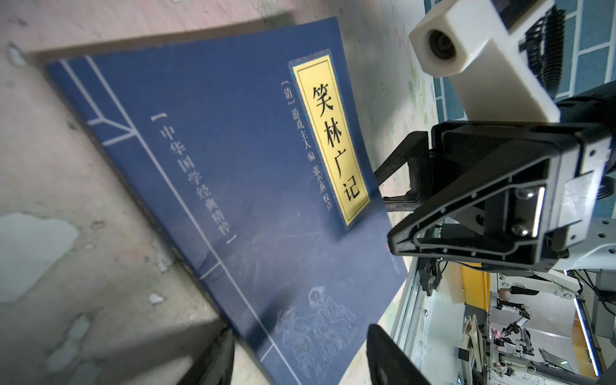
Does pixel (363, 174) lie beyond 10 inches of the camera?
Answer:
No
Does pixel (245, 358) lie beyond 8 inches of the camera?
Answer:
No
Does pixel (339, 337) lie beyond 3.1 inches of the camera?
Answer:
Yes
Does pixel (54, 310) lie beyond 4 inches of the camera?
Answer:
No
Does pixel (283, 271) lie beyond 5.9 inches of the camera?
Answer:
No
Does pixel (72, 277) lie beyond 4 inches of the camera?
Answer:
No
How far back from the lens is pixel (518, 227)? Reply in plain English.
Answer:
Pixel (518, 227) has a depth from the camera of 4.2 inches.
